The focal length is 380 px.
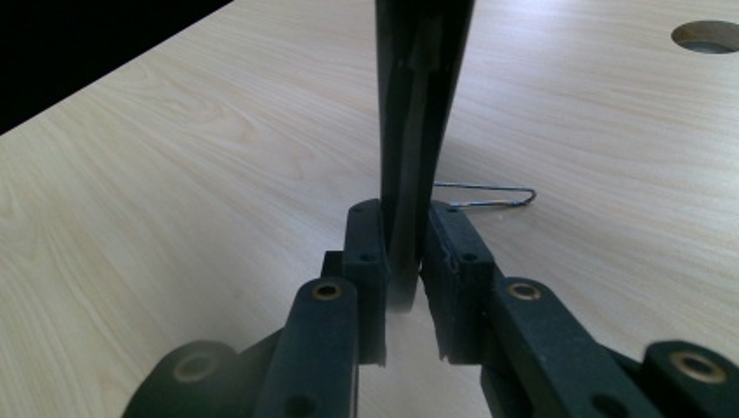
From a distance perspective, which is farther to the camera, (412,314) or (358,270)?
(412,314)

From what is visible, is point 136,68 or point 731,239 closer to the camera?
point 731,239

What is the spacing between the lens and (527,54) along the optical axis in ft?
1.05

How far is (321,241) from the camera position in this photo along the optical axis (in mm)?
236

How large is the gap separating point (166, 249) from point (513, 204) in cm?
22.8

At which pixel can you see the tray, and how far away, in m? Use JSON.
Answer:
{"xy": [422, 105], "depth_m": 0.066}

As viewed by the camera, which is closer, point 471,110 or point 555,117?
point 555,117

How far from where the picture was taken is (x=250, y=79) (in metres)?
0.39

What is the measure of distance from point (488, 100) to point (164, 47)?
42.4cm

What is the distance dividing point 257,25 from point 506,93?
33.6cm

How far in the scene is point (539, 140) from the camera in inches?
10.03

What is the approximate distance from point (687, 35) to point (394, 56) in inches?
14.66

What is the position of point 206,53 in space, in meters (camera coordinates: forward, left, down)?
(0.448, 0.193, -0.185)

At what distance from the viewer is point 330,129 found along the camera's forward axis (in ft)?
1.01

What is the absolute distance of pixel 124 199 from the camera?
301 millimetres

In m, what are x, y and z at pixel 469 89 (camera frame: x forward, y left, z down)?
(0.304, -0.081, -0.096)

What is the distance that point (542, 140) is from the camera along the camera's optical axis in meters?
0.25

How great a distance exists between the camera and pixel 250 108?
0.35 meters
